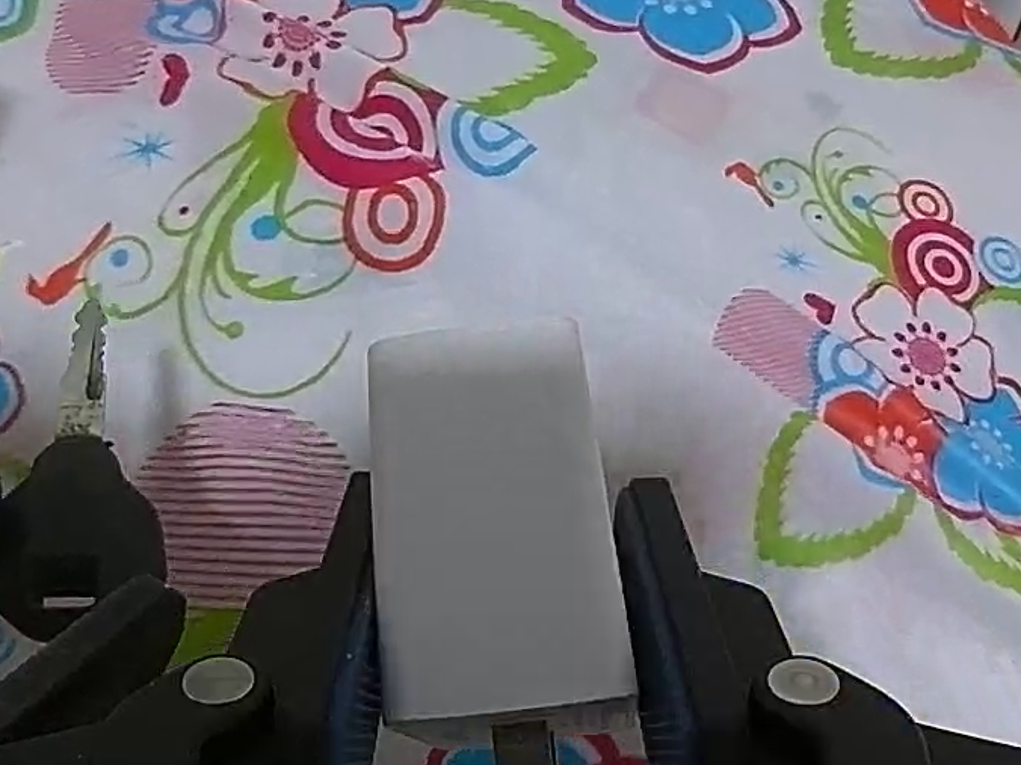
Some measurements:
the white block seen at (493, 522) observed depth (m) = 0.093
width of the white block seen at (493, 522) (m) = 0.024
